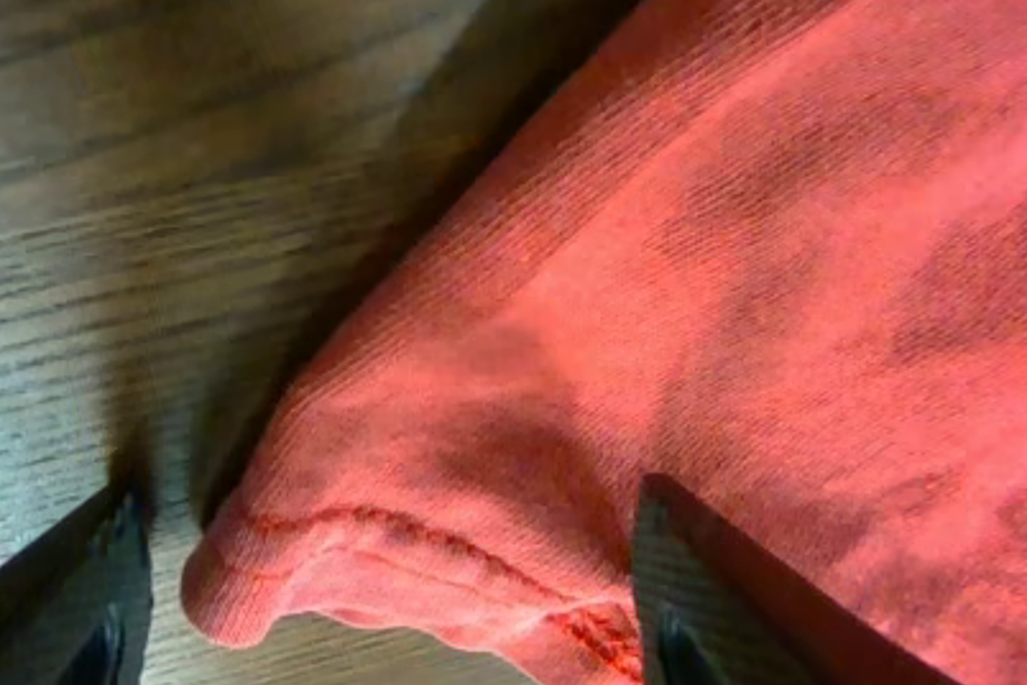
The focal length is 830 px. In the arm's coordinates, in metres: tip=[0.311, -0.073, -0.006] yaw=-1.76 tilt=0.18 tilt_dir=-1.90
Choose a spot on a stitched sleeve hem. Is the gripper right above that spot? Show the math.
Stitched sleeve hem: at (394, 550)
Spot straight below the gripper: (388, 522)
Offset right in the picture ≈ 0.001 m
Offset up in the picture ≈ -0.004 m
Picture right, in the arm's axes = (cos(yaw), sin(yaw)) = (cos(-1.76), sin(-1.76)) = (-0.188, -0.982)
Picture up, in the arm's axes = (-sin(yaw), cos(yaw)) = (0.982, -0.188)
Move = offset right × picture right + offset up × picture up = 0.001 × (-0.188, -0.982) + (-0.004) × (0.982, -0.188) = (-0.004, 0.000) m
Target = tip + move = (0.311, -0.073) + (-0.004, 0.000) = (0.307, -0.073) m
Length of the move = √((-0.004)² + 0.000²) = 0.004 m
Lined up (within 0.02 m)? 0.004 < 0.02, so yes
